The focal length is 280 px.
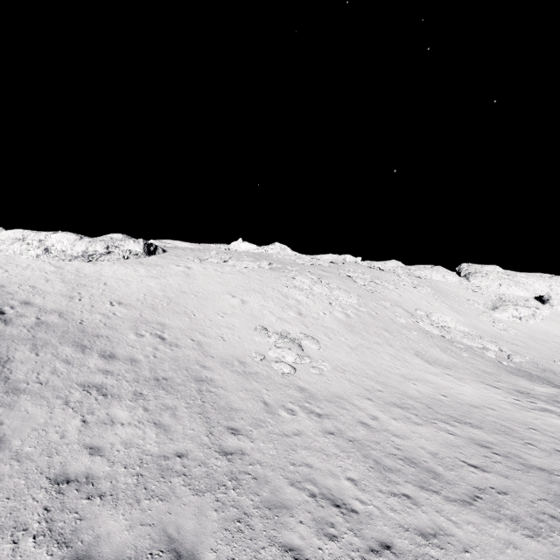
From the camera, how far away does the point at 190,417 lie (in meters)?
9.92

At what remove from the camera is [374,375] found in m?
16.7

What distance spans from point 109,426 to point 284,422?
5.96m

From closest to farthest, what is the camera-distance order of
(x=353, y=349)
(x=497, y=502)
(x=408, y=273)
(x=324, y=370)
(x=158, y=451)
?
(x=158, y=451)
(x=497, y=502)
(x=324, y=370)
(x=353, y=349)
(x=408, y=273)

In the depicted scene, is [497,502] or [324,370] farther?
[324,370]

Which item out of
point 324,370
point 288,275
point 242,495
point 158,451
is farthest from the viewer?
point 288,275

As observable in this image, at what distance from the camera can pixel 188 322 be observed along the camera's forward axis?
1781cm

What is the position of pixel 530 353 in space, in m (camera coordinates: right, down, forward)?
(27.01, 7.97, 30.17)

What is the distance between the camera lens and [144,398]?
10383 millimetres

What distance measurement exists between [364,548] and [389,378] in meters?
11.2

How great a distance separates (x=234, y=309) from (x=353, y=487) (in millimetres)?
14538

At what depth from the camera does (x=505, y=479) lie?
997cm

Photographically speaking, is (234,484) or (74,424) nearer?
(234,484)

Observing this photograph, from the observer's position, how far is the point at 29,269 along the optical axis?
2123cm

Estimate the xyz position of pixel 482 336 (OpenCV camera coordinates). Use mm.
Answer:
(21952, 6116, 30344)

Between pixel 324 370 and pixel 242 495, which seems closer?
pixel 242 495

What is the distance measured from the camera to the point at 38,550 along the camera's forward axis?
5223 mm

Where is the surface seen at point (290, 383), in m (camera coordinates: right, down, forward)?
(0.54, 5.12, 13.82)

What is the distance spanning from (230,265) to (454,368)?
2230cm

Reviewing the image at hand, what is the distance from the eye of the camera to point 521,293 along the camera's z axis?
55.0 metres

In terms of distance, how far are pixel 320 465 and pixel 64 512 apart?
6.74 metres

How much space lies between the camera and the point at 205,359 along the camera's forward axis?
556 inches

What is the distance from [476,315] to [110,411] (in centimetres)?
4446
